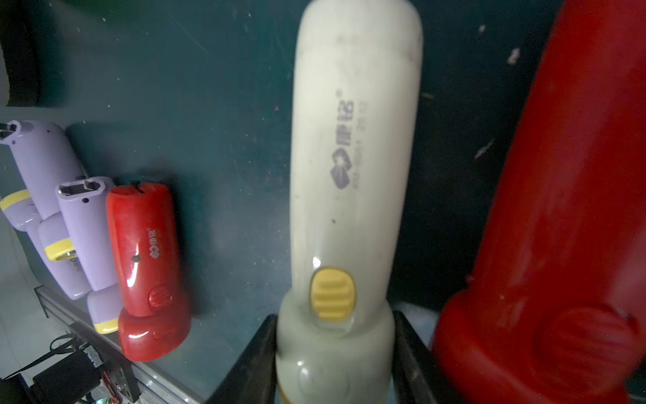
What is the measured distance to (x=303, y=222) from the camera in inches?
2.53

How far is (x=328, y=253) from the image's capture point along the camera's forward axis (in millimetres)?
63

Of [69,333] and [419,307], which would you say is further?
[69,333]

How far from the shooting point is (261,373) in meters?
0.076

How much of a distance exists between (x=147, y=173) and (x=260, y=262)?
126 mm

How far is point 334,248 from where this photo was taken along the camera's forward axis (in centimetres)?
6.3

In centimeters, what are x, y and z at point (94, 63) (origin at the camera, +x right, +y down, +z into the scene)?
(-18.5, -9.7, 17.6)

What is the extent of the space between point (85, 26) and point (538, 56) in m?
0.276

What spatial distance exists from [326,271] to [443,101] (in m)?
0.069

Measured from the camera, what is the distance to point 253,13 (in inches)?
4.25

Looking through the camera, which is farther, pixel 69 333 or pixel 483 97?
pixel 69 333

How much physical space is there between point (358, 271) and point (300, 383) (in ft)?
0.123

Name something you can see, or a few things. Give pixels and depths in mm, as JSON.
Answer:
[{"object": "cream flashlight", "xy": [352, 157], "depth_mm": 58}, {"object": "red flashlight", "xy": [559, 245], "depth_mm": 49}]

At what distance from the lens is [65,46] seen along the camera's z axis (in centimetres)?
19.0

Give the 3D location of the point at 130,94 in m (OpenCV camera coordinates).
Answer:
(-0.149, -0.071, 0.167)

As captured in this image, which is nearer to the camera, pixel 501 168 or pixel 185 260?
pixel 501 168

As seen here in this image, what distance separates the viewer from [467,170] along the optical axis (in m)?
0.084

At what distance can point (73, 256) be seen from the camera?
210mm
